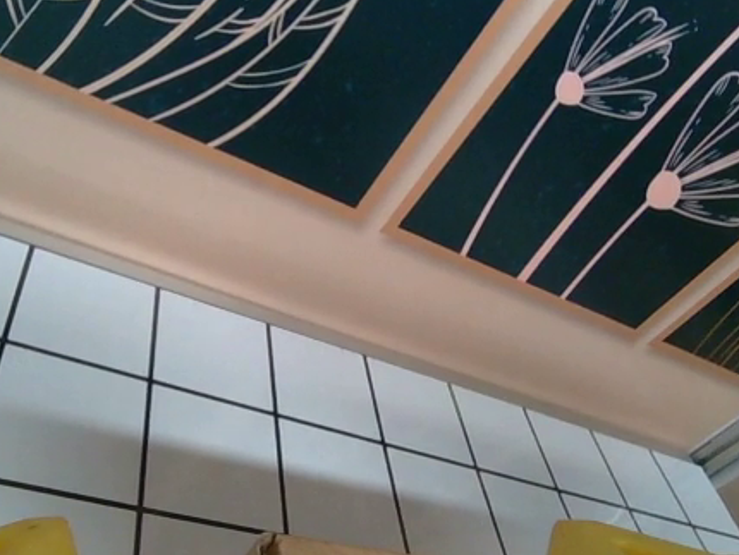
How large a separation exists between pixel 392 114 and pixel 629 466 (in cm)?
48.5

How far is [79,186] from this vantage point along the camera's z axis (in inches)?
19.98

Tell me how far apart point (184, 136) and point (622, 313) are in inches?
18.50

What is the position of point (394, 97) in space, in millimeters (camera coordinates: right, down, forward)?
(18, -133, 512)

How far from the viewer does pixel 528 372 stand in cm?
74.7

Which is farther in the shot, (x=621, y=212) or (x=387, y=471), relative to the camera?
(x=621, y=212)

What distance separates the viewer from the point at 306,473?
0.483 metres

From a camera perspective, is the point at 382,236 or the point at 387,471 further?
the point at 382,236

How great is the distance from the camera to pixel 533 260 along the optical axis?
644 mm

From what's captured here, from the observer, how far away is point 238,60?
472mm

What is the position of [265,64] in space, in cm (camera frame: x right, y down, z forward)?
(-7.3, -14.9, 47.7)

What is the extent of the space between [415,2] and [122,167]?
24.3 cm

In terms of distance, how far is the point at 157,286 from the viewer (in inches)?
21.03

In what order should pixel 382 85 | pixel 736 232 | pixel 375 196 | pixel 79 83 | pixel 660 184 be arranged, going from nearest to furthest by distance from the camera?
pixel 79 83 → pixel 382 85 → pixel 375 196 → pixel 660 184 → pixel 736 232

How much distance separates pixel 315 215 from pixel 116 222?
0.162m

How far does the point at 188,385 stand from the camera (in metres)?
0.477

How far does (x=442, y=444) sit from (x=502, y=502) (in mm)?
70

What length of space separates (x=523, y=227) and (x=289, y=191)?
21.2 cm

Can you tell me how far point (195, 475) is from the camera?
0.426m

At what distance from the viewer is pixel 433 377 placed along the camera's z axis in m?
0.665

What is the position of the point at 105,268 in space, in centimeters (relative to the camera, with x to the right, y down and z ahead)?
(-20.5, -0.7, 51.3)

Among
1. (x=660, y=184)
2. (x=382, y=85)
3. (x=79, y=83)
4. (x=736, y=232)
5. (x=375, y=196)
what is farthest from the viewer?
(x=736, y=232)
